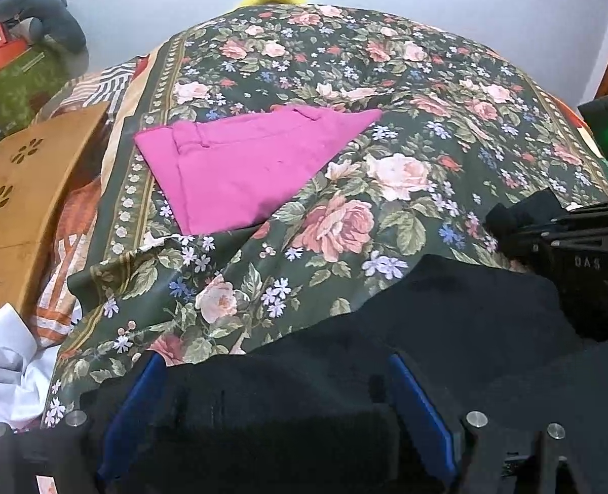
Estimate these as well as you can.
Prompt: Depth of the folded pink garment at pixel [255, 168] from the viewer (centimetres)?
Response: 32.1 centimeters.

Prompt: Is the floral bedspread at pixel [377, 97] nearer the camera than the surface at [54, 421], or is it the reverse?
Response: The surface at [54, 421].

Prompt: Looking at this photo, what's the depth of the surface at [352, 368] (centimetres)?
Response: 13.6 centimeters.

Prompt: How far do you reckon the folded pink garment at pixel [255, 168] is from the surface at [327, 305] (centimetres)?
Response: 19.3 centimeters.

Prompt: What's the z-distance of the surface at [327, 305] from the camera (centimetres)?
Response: 18.3 centimeters.

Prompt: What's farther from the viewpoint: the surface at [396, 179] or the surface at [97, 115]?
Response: The surface at [97, 115].

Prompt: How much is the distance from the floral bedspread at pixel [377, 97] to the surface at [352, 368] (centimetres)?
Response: 36.0 centimeters.

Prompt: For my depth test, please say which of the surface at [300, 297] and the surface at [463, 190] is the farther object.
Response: The surface at [463, 190].

